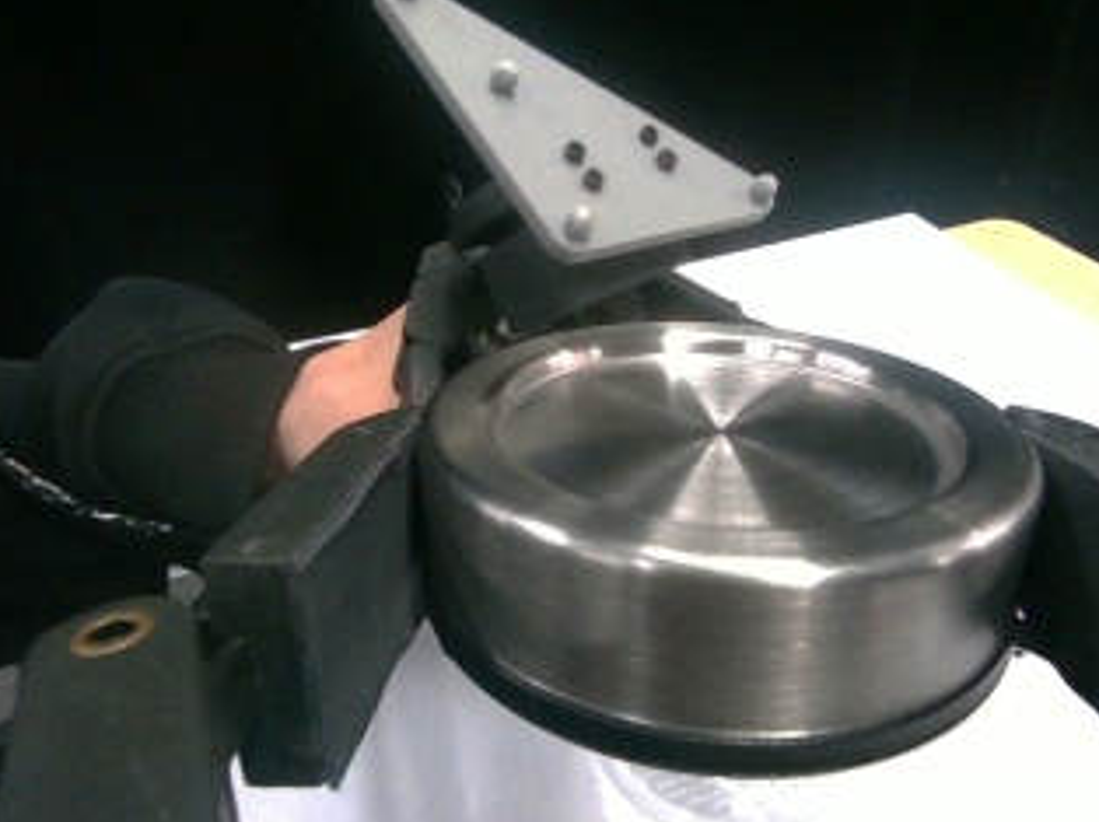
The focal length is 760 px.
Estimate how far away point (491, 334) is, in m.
0.190
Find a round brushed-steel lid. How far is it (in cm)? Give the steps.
Position in the image: (729, 498)
Endpoints: (421, 492), (1013, 600)
Span in pixels = √((1013 − 421)² + (600 − 492)²) = 602 px
True span ≈ 6.2 cm
Depth = focal length × true span / span in pixels = 760 × 6.2 / 602 = 7.8 cm
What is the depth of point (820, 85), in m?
1.057
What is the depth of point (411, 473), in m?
0.086
